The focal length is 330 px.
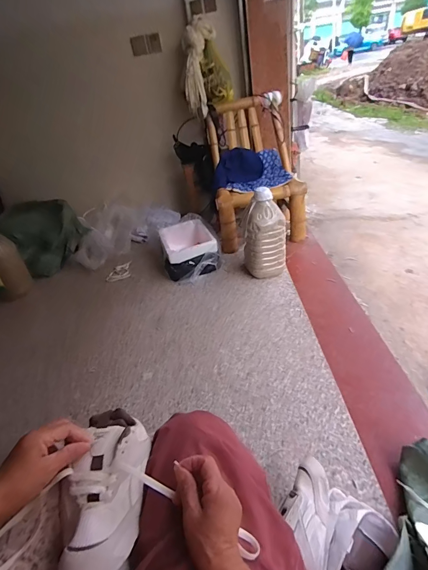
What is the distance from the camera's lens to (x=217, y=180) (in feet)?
5.718

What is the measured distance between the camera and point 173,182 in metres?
2.334

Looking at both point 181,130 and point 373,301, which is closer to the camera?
point 373,301

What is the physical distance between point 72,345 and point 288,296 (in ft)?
2.981

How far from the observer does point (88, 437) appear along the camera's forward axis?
0.456 meters

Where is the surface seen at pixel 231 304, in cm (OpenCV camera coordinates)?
(7.6, 8.2, 141.4)

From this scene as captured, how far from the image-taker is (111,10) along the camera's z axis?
160.1 cm

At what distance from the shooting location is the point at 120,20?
1628 millimetres

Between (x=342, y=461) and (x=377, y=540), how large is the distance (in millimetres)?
195

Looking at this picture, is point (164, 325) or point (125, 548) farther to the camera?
point (164, 325)

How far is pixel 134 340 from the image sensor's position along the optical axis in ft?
4.308

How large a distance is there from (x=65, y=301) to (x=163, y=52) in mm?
1426

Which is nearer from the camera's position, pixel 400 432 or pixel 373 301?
pixel 400 432

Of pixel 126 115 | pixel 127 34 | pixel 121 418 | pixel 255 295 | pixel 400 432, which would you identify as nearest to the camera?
pixel 121 418

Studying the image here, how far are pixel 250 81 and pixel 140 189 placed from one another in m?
1.000

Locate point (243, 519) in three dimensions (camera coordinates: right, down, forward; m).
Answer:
(0.041, 0.329, 0.460)

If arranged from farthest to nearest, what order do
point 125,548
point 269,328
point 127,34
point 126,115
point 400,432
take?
point 126,115 → point 127,34 → point 269,328 → point 400,432 → point 125,548

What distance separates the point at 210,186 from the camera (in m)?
1.826

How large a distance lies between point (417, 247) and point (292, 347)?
1013 mm

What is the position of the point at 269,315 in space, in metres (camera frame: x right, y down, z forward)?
(0.223, 0.124, 1.324)

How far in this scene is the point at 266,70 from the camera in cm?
179.7

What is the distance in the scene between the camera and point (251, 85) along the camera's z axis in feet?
5.914

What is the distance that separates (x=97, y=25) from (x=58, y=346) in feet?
5.161
